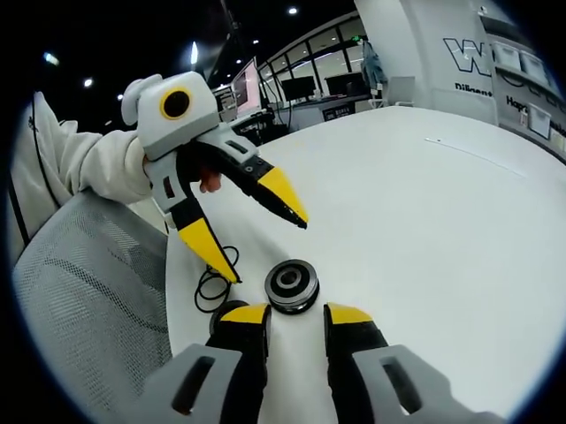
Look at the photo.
depth of the wheel (meters) = 0.129
grip width for the wheel (meters) = 0.040
